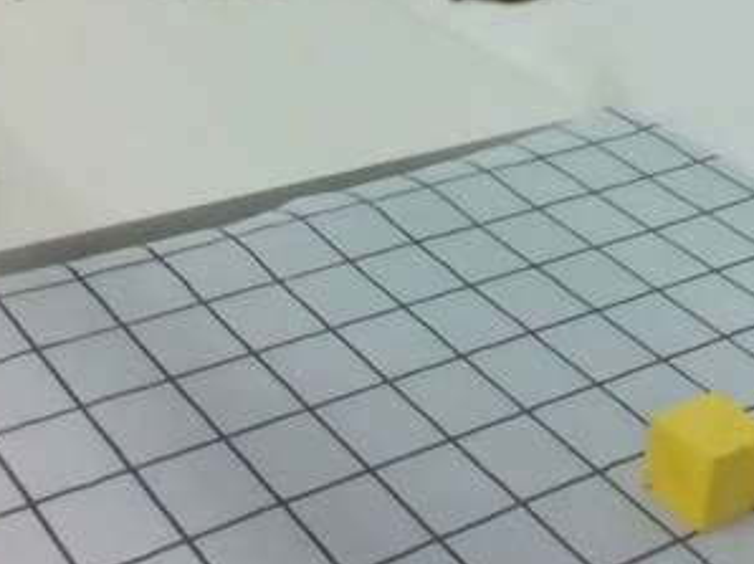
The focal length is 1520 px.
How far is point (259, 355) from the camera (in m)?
0.647
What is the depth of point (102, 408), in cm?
60.9
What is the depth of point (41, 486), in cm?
56.7
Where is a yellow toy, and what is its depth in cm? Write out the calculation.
Pixel: (707, 464)
Endpoints: (668, 507), (745, 413)
Apparent span = √((745 - 668)² + (507 - 413)²) = 122 px
True span ≈ 4.6 cm
Distance from the camera = focal length × true span / apparent span = 1520 × 4.6 / 122 = 57.3 cm
